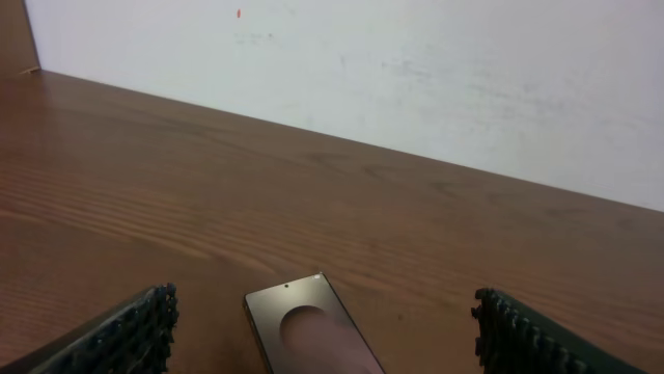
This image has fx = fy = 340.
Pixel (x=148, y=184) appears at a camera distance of 389 mm.
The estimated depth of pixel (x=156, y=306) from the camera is 85 mm.
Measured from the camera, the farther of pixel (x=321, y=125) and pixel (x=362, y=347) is pixel (x=321, y=125).
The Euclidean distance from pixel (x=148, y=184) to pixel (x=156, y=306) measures 351 mm.
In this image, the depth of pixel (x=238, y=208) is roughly 387 mm.
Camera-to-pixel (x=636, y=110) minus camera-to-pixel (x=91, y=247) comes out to 264 mm.
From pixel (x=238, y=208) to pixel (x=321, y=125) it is 279 mm.
